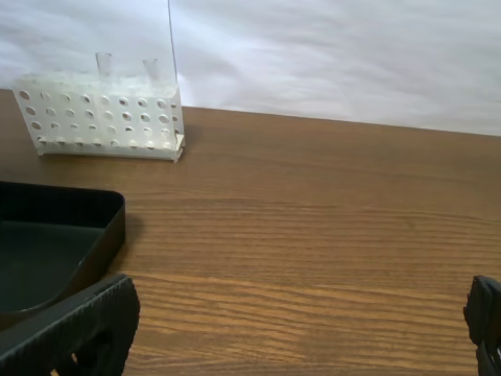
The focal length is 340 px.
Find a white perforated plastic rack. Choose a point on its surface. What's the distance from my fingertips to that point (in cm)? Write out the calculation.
Where the fingertips would meet: pixel (302, 296), depth ≈ 9.9 cm
White perforated plastic rack: pixel (104, 114), depth ≈ 42.5 cm
Ahead = object depth − fingertip depth = 42.5 − 9.9 = 32.6 cm
Right of the fingertips ≈ -24.6 cm
Down from the fingertips ≈ -12.7 cm
Straight-line distance = √(ahead² + right² + down²) = √(32.6² + (-24.6)² + (-12.7)²) = 42.8 cm
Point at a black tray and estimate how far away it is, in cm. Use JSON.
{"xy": [42, 255], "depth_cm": 30.7}
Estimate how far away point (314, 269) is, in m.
0.327
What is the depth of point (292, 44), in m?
0.554
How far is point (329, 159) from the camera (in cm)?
50.9
